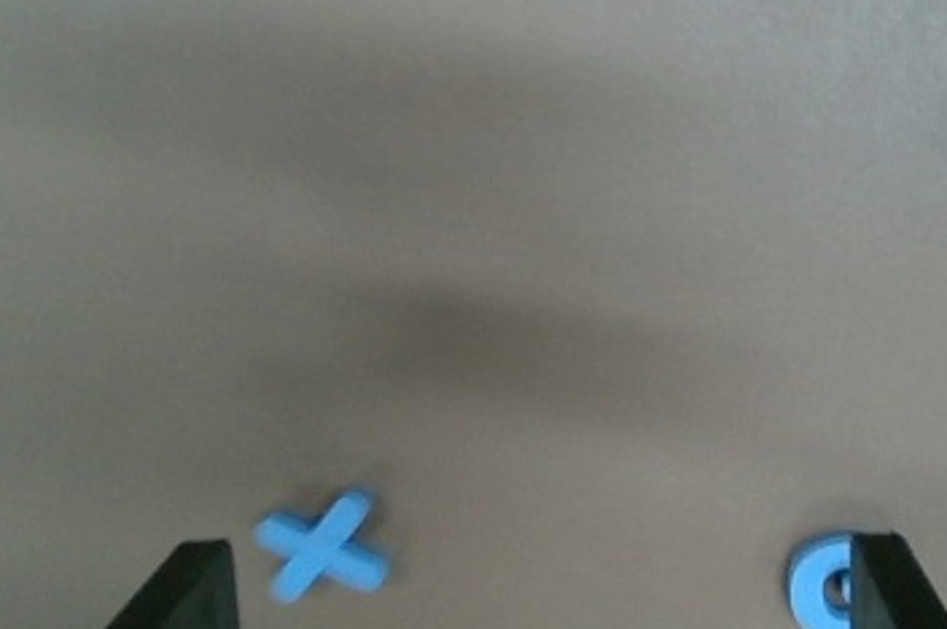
How far ahead of your fingertips is the blue round letter at [824, 587], counting only the way the gripper faces? (in meters)
about 0.129 m
Please check if the fingers are aligned to the blue round letter at [824, 587] within 0.05 m. Write 1 for yes and 0 for no.
0
